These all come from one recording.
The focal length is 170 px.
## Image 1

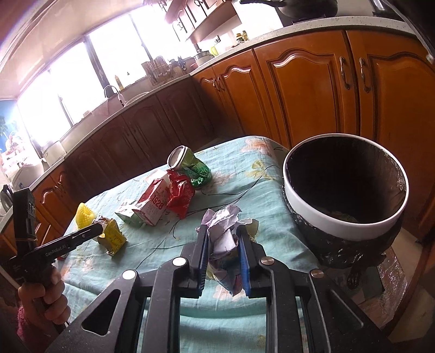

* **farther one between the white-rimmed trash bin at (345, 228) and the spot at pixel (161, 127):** the spot at pixel (161, 127)
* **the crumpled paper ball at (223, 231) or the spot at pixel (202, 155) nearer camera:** the crumpled paper ball at (223, 231)
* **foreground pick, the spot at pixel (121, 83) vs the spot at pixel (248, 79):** the spot at pixel (248, 79)
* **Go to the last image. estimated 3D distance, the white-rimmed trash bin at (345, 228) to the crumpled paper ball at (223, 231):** 122 millimetres
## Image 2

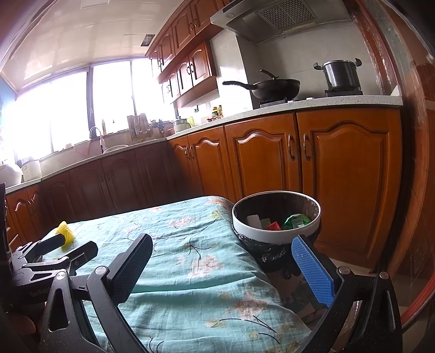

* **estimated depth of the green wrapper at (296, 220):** 400 millimetres
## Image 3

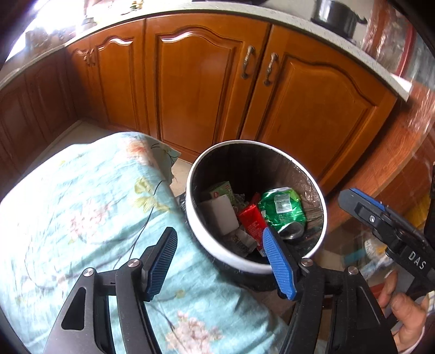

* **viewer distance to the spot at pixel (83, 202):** 195 millimetres
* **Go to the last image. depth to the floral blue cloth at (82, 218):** 183 millimetres
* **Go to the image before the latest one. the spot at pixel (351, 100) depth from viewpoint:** 373 millimetres
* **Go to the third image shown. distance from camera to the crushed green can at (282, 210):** 291 millimetres
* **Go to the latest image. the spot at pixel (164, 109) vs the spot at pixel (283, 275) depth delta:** 539 millimetres
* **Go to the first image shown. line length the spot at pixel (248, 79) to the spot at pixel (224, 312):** 910 millimetres
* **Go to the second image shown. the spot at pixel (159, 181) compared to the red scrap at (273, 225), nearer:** the red scrap at (273, 225)
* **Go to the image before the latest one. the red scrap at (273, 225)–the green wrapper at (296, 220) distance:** 89 millimetres
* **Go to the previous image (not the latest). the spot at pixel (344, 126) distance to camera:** 454 millimetres
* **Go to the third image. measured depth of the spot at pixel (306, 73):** 349 millimetres
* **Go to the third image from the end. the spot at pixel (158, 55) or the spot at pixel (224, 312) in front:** the spot at pixel (224, 312)
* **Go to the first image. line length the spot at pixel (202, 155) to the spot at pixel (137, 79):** 1682 millimetres
